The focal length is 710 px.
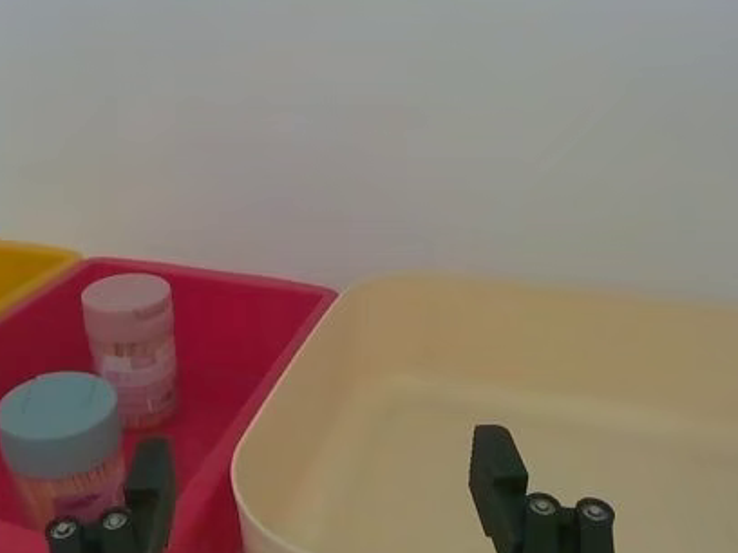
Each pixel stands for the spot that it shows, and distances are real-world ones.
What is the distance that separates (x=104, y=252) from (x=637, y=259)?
414mm

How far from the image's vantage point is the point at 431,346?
465mm

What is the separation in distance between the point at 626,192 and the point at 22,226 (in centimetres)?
48.9

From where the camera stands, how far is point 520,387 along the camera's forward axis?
18.26 inches

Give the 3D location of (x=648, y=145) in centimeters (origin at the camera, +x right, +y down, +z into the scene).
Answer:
(16.7, -7.9, 44.9)

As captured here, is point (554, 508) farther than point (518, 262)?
No

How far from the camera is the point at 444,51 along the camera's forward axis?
0.453 metres

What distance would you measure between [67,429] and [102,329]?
11.2cm

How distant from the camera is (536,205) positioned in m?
0.482

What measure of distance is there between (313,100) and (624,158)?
0.203m

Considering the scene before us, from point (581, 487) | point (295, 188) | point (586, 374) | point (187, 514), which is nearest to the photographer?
point (187, 514)

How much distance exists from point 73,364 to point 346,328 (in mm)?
183

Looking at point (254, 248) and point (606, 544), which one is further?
point (254, 248)

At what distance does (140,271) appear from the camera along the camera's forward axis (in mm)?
454

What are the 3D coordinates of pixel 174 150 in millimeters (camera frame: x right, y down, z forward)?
(-149, -96, 535)

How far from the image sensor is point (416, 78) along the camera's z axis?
464mm

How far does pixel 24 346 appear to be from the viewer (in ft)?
1.311

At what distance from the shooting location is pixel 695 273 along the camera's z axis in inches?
18.74

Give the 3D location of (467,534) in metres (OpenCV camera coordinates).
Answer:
(0.049, 0.129, 0.358)

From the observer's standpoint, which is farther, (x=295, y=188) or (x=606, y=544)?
(x=295, y=188)

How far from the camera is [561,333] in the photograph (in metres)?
0.447

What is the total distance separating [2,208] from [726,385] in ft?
1.885

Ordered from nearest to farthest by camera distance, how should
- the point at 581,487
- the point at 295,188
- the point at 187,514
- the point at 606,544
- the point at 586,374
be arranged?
the point at 606,544, the point at 187,514, the point at 581,487, the point at 586,374, the point at 295,188
